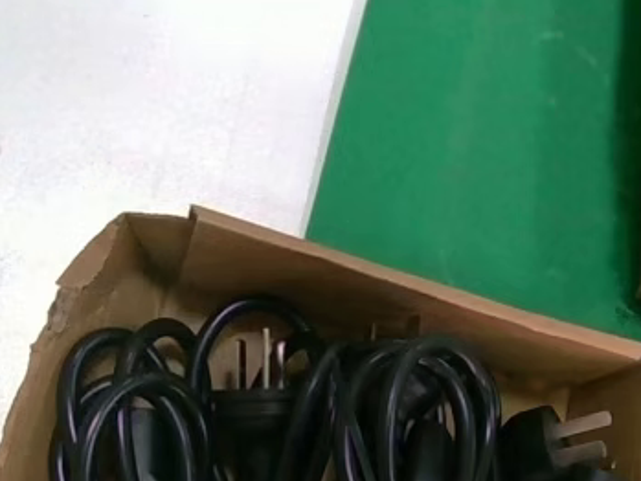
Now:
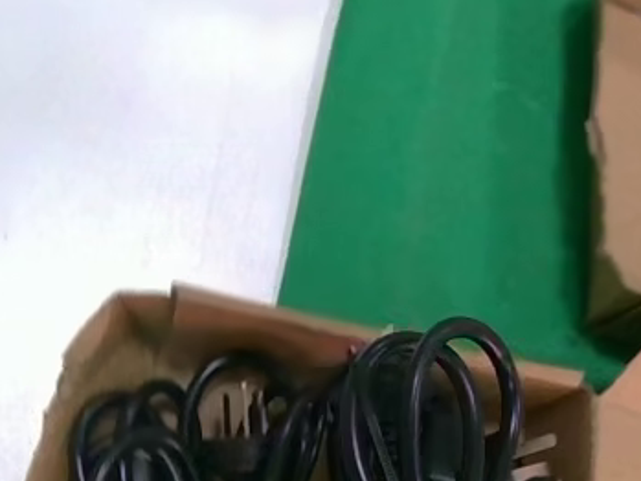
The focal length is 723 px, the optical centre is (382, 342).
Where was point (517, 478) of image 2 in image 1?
[561, 460]
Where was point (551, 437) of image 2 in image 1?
[606, 415]
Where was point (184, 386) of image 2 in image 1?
[195, 329]
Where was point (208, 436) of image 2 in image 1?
[219, 387]
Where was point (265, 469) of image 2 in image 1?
[284, 429]
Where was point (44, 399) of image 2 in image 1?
[33, 331]
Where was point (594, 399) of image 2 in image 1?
out of view
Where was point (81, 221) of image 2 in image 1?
[86, 138]
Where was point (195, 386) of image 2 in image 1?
[207, 330]
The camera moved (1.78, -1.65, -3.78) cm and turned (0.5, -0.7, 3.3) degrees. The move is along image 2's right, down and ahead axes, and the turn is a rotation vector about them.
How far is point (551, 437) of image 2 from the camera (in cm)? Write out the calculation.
In image 1: (606, 415)
Lens distortion: small
With the camera's turn undone = (606, 415) rotated by (-0.5, 0.7, -3.3) degrees = (620, 408)
Disparity in x = 620 − 551 = 69 px
Pixels from centre = 620 − 382 = 238 px
Depth = (focal length × move right − pixels from centre × move ahead) / disparity = (723 × 1.78 − 238 × (-3.78)) / 69 = (1286.94 − (-899.64)) / 69 = 2186.58 / 69 = 31.7 cm
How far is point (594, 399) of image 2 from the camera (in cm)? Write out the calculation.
In image 1: out of view, so can't triangulate
Depth ≈ 31.6 cm
